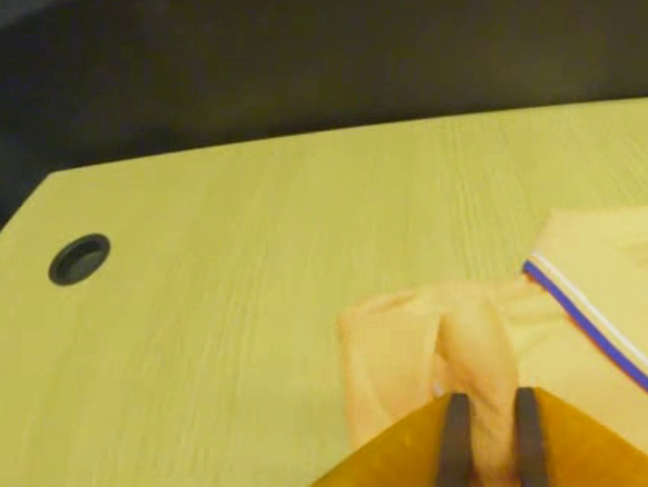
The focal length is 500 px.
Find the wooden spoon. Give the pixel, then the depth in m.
Can't see any wooden spoon
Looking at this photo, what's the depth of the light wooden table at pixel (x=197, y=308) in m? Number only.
0.262
